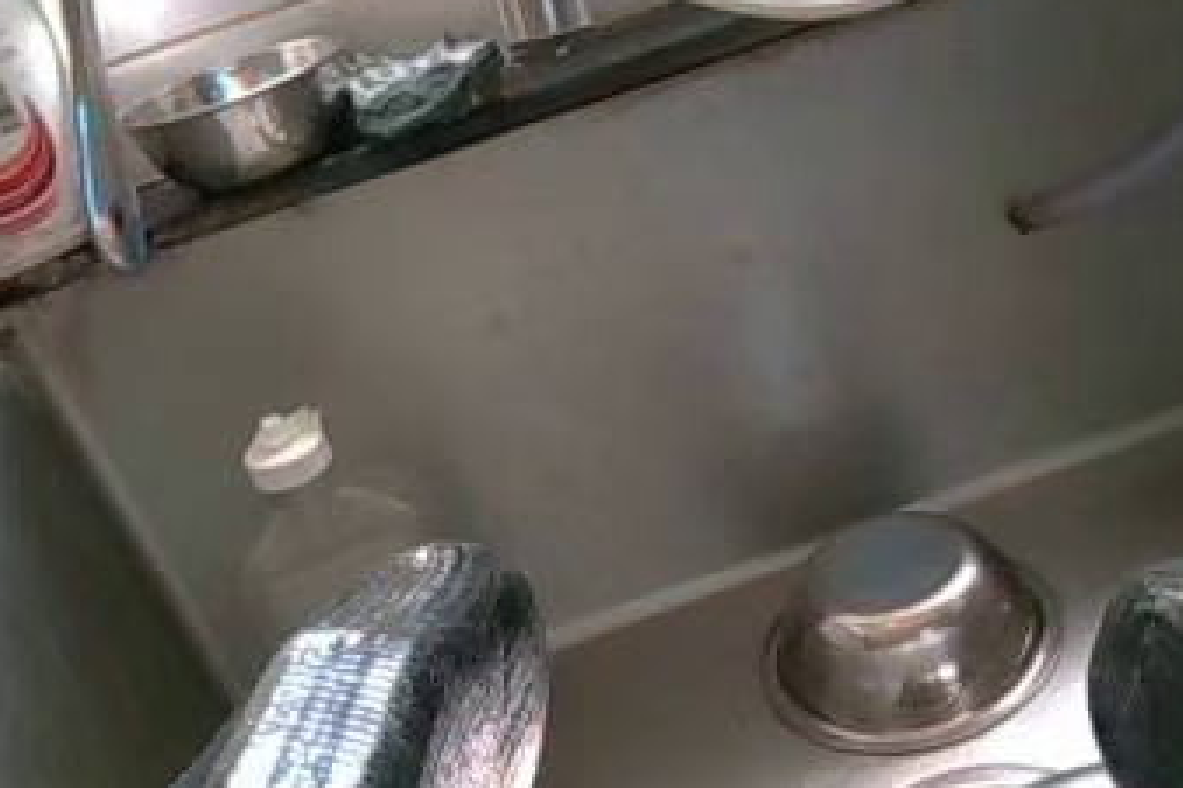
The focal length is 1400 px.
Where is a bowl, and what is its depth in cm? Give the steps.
Location: (246, 120)
Endpoints: (151, 157), (338, 88)
Span in the image = √((338 - 151)² + (157 - 88)²) = 199 px
True span ≈ 7.2 cm
Depth = focal length · true span / span in the image = 1400 · 7.2 / 199 = 50.7 cm
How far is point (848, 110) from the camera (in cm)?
54.4
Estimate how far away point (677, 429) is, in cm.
59.3
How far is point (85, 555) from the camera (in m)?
0.502
